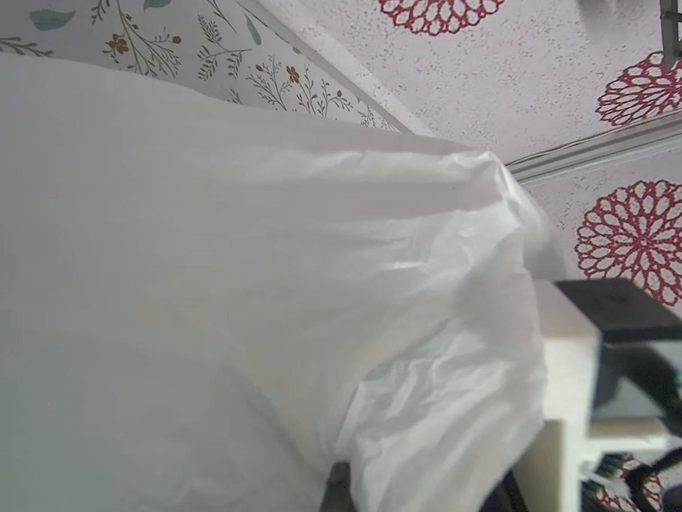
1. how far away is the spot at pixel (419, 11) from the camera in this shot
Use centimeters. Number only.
47.7
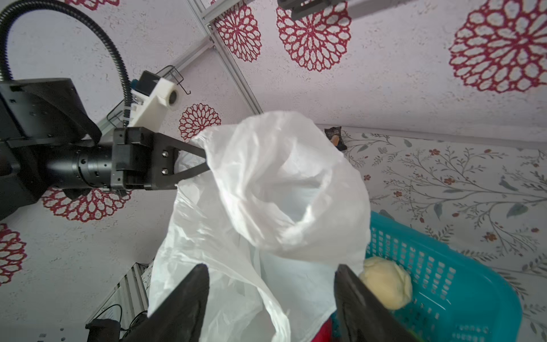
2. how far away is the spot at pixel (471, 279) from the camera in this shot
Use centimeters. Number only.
22.1
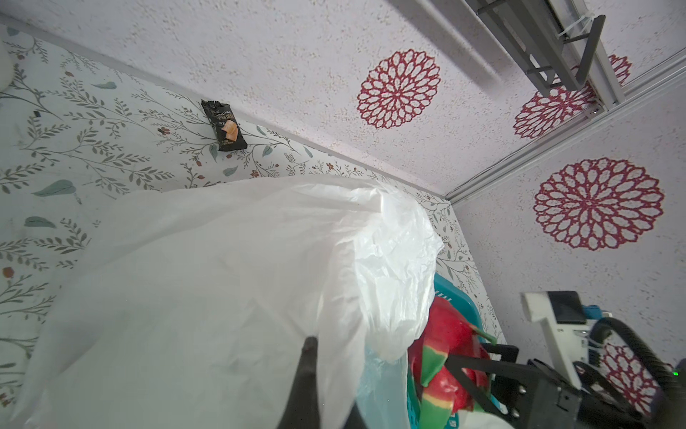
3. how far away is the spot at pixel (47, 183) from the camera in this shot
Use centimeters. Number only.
26.0
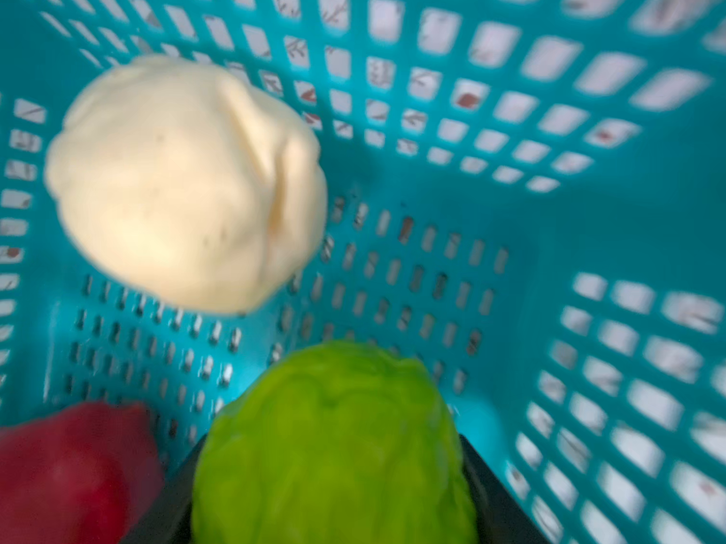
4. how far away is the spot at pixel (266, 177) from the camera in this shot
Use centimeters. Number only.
7.2
